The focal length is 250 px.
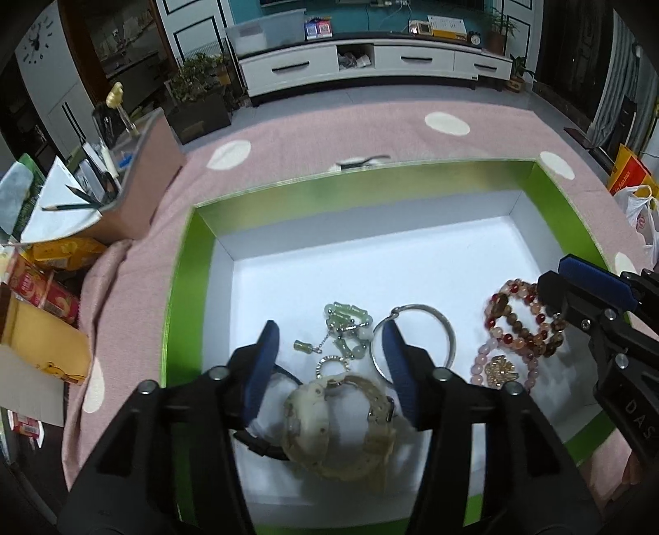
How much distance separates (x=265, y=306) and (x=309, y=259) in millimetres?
52

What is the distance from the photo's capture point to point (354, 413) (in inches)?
5.44

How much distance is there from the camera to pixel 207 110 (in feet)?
3.947

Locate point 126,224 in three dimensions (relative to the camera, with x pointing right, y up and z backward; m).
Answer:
(-0.240, 0.044, -0.226)

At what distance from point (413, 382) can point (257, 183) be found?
26.0 cm

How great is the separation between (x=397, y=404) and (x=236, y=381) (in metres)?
0.109

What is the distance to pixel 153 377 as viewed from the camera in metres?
0.162

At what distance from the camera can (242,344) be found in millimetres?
171

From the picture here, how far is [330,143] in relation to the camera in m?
0.297

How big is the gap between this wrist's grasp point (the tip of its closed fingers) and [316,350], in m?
0.043

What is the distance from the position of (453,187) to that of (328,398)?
172 mm

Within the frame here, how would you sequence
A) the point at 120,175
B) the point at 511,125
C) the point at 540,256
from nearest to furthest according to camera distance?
1. the point at 540,256
2. the point at 120,175
3. the point at 511,125

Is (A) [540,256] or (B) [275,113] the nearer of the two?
(A) [540,256]

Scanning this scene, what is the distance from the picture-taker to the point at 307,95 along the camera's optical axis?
1.410m

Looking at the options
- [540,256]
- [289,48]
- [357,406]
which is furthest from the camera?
[289,48]

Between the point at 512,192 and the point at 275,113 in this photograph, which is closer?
the point at 512,192

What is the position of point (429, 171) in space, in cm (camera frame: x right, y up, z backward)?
(6.8, 6.0, -15.4)

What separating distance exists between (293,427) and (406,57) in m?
1.856

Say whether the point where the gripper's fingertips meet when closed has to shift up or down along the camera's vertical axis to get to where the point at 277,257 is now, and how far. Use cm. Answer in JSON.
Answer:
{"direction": "up", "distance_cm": 3.7}

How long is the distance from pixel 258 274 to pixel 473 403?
0.177m

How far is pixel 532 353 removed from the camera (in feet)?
0.430

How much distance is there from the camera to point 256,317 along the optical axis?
18.2cm

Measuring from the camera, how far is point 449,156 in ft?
0.866

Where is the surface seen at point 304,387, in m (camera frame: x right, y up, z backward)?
(-0.012, -0.064, -0.115)

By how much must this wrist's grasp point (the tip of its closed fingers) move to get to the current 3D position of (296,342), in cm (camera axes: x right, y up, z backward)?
(-2.2, -2.1, -3.4)

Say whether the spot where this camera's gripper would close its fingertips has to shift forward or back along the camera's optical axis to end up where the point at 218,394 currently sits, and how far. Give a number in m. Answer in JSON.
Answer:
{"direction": "back", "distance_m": 0.064}

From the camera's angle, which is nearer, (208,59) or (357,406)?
(357,406)
